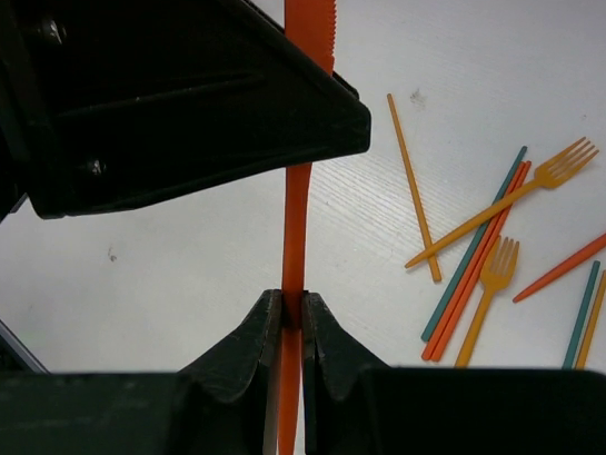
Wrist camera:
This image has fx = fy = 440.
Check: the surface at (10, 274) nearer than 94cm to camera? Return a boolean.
true
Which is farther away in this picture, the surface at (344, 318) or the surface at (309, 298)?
the surface at (344, 318)
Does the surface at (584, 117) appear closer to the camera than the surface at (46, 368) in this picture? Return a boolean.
true
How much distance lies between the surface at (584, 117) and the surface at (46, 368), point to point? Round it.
58cm
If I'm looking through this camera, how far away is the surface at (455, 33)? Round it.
43cm
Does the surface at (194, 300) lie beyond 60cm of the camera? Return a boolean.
false
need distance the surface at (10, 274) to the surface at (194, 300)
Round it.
25cm
